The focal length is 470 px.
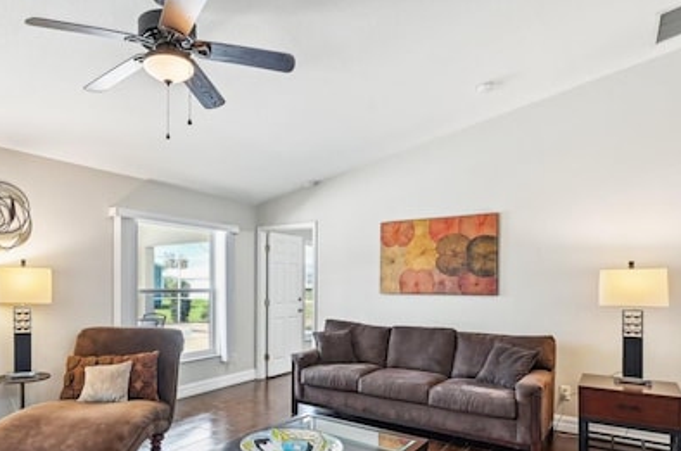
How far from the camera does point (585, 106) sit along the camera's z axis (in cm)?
446

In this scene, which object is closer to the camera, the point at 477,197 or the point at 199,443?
the point at 199,443

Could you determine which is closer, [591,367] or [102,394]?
[102,394]

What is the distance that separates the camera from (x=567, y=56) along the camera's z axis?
384cm

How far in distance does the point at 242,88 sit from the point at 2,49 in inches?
56.4

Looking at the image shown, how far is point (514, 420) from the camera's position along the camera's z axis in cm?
345

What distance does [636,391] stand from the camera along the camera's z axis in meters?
3.43

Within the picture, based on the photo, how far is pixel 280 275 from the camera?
20.7 feet

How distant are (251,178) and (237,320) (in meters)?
1.77

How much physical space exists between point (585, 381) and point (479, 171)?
208 centimetres

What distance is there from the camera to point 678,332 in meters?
3.96

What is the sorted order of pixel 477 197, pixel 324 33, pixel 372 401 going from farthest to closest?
pixel 477 197 → pixel 372 401 → pixel 324 33

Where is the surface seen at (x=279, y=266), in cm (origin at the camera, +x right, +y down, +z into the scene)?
(-87, 58, 628)

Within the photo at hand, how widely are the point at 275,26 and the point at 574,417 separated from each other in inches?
153

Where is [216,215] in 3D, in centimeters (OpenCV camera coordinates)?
(-150, -11, 549)

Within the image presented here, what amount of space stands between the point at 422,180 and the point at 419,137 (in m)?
0.44

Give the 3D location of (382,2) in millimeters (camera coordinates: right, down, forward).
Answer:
(185, -1136, 2667)

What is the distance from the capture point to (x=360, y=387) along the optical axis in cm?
404

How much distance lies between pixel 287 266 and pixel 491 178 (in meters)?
2.89

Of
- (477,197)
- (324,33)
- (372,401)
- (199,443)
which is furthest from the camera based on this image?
(477,197)

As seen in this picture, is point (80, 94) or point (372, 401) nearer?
point (80, 94)

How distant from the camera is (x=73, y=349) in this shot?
12.2 feet

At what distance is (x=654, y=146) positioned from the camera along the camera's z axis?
165 inches
